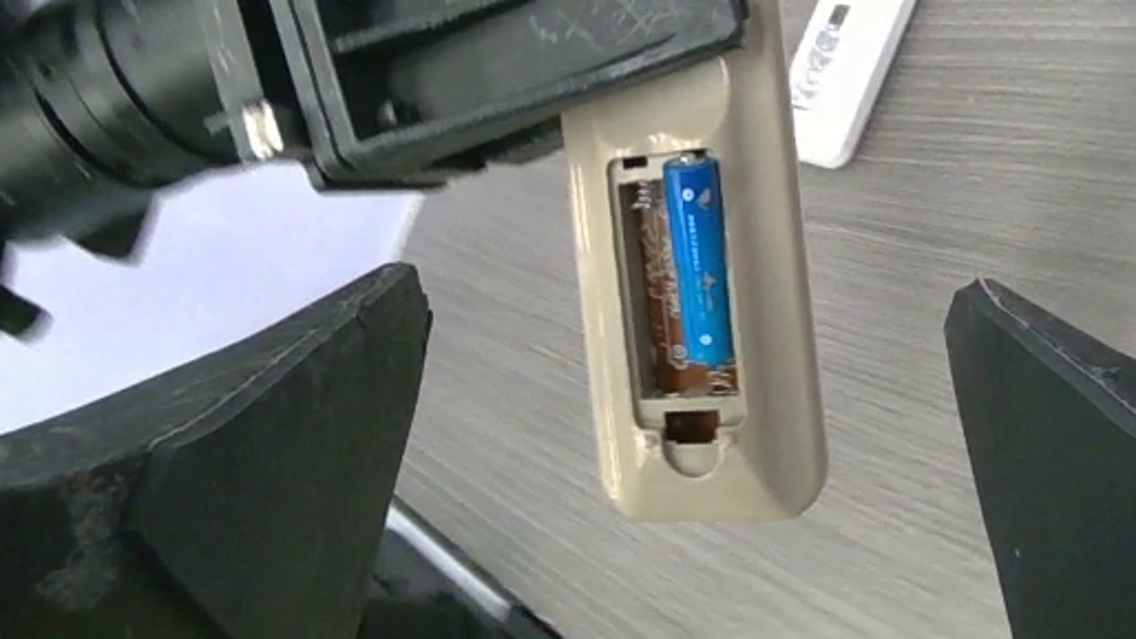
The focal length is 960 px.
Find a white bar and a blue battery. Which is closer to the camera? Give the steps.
White bar: at (856, 36), depth ≈ 44.7 cm
Blue battery: at (695, 262), depth ≈ 19.4 cm
Comparison: 19.4 < 44.7
Answer: blue battery
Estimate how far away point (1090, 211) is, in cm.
36.0
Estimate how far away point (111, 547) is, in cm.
7.1
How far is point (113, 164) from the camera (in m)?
0.230
